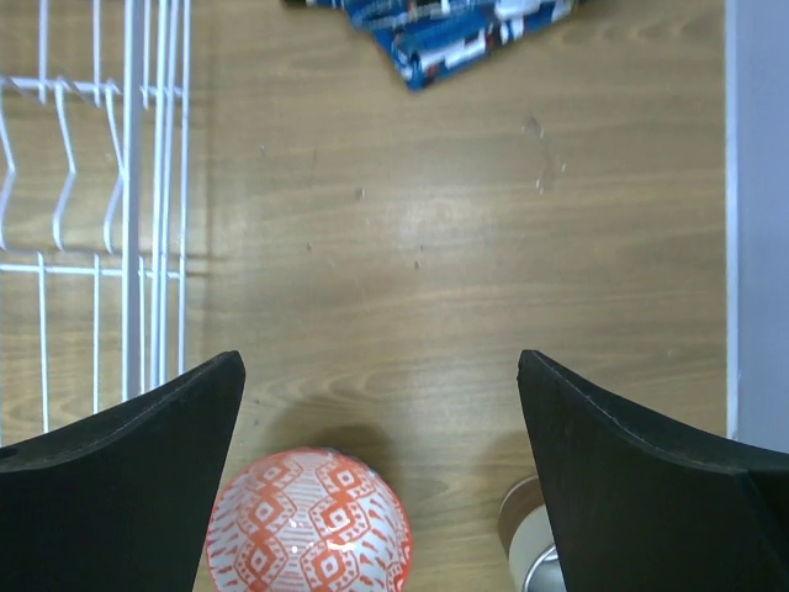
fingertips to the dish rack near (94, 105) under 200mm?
Nope

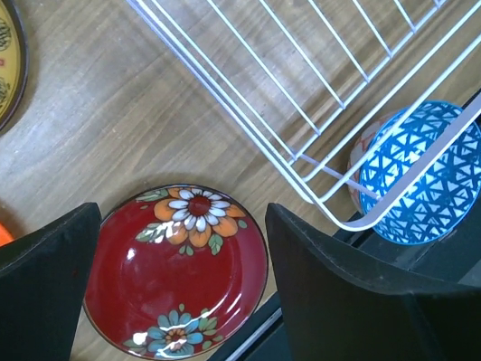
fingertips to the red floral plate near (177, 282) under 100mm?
Nope

